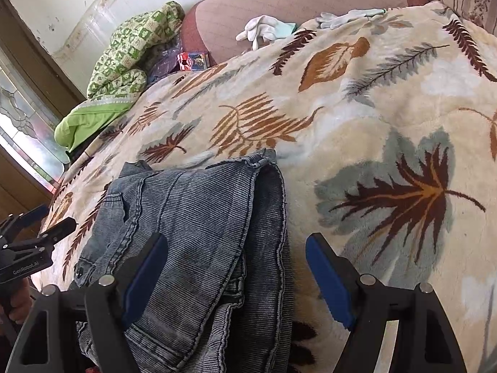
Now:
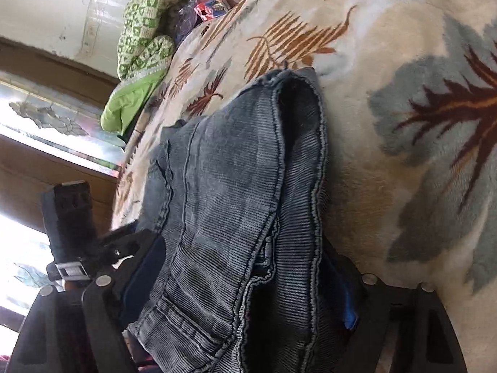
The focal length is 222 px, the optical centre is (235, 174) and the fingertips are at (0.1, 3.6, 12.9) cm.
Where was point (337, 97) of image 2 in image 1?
[290, 179]
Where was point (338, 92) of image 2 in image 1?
[291, 175]
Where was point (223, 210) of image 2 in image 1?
[197, 250]
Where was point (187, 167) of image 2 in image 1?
[164, 209]
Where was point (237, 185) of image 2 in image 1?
[213, 234]
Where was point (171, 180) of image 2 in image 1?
[140, 215]
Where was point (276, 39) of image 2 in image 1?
[247, 115]
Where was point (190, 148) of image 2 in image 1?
[170, 194]
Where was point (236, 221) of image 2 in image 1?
[208, 260]
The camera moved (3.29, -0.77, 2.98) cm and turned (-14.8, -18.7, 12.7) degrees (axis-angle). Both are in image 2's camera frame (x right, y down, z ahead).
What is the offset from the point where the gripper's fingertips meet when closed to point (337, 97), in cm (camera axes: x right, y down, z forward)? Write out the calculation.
In image 1: (290, 179)
Lens distortion: too large to triangulate
Depth ≈ 12.7 cm
Right of the camera ≈ 6.7 cm
Down from the camera ≈ -5.0 cm
From the fingertips = (right, down, depth) − fingertips = (6.7, -5.0, 12.7) − (0.1, 3.6, 12.9) = (6.6, -8.6, -0.2) cm
Between the fingers? no
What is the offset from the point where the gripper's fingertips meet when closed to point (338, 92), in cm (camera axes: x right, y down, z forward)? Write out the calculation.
In image 1: (291, 175)
Lens distortion: too large to triangulate
Depth ≈ 12.8 cm
Right of the camera ≈ 6.8 cm
Down from the camera ≈ -5.4 cm
From the fingertips = (right, down, depth) − fingertips = (6.8, -5.4, 12.8) − (0.1, 3.6, 12.9) = (6.7, -9.0, -0.1) cm
Between the fingers? no
